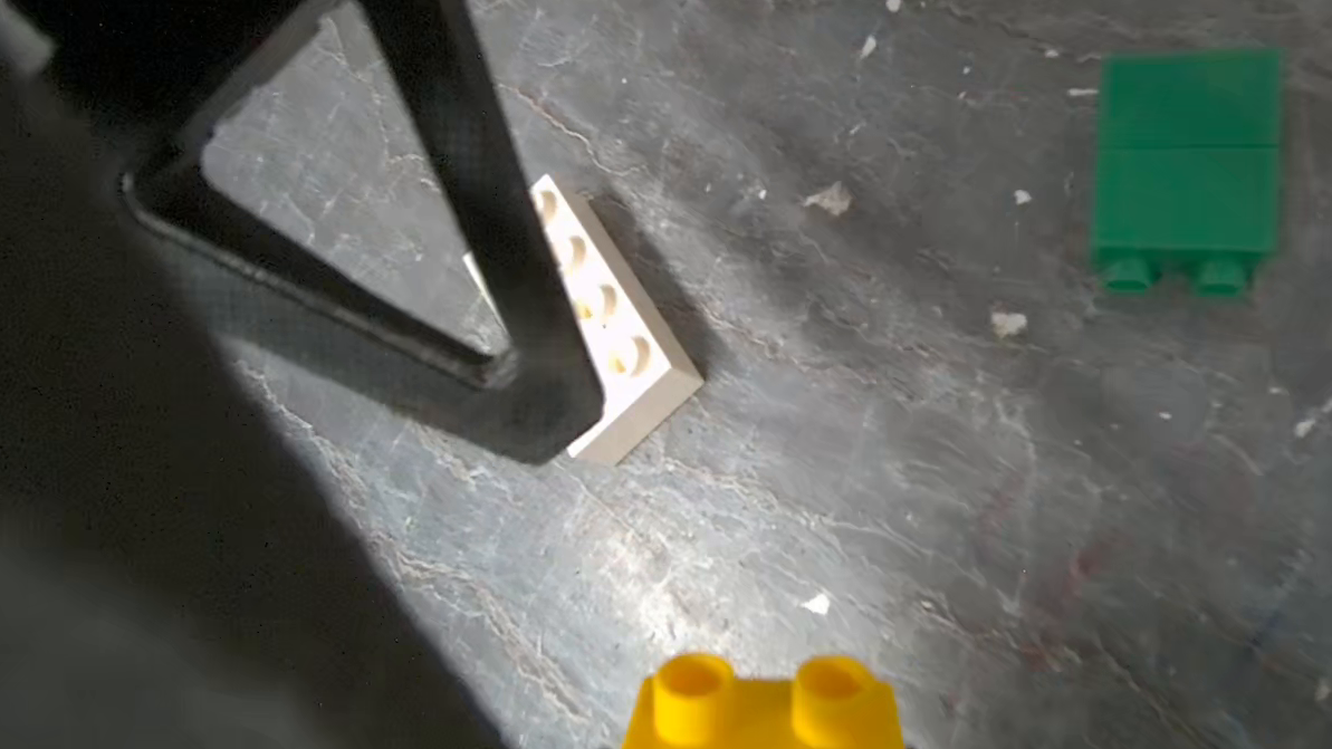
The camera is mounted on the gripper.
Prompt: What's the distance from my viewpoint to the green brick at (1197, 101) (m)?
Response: 0.146 metres.

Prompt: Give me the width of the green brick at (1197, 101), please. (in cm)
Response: 1.7 centimetres.

